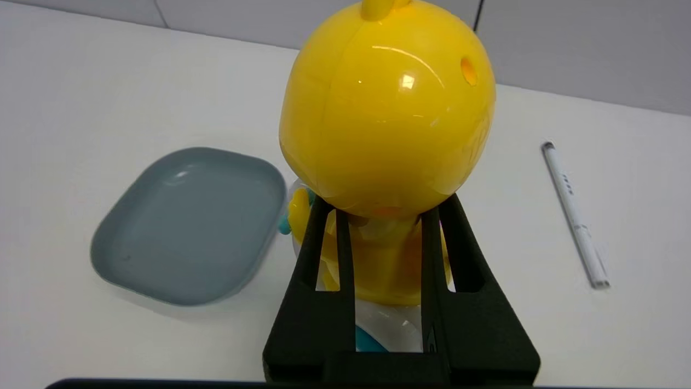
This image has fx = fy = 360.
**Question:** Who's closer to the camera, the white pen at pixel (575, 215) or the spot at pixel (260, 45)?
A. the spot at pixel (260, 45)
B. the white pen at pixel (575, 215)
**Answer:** B

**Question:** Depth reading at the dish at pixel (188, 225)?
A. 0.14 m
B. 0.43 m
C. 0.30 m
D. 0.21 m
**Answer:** C

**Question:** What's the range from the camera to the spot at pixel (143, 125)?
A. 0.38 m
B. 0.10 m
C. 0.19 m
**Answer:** A

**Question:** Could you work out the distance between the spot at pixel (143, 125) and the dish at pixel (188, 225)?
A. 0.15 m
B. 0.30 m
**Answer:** A

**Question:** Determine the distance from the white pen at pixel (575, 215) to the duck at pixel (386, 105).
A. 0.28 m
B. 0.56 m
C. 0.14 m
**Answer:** A

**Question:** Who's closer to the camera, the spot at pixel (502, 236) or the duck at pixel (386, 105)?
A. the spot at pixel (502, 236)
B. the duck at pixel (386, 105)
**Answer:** B

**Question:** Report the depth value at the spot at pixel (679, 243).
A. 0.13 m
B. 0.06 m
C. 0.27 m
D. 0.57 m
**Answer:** C

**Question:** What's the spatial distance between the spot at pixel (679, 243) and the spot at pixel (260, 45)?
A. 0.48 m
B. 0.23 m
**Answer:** A

